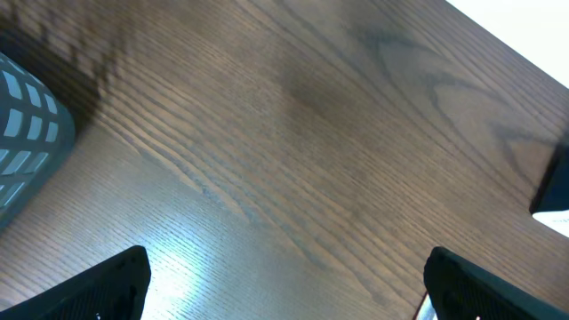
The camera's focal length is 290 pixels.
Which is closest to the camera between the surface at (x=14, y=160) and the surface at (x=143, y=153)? The surface at (x=14, y=160)
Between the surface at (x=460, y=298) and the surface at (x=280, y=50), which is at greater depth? The surface at (x=280, y=50)
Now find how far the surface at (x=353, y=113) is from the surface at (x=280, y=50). 108 millimetres
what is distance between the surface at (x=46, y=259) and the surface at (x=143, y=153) 140 millimetres
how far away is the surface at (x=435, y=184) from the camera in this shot 336 millimetres
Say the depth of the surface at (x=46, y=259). 284 millimetres
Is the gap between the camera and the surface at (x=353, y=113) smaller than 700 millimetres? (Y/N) Y
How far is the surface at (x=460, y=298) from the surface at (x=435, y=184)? 287 millimetres
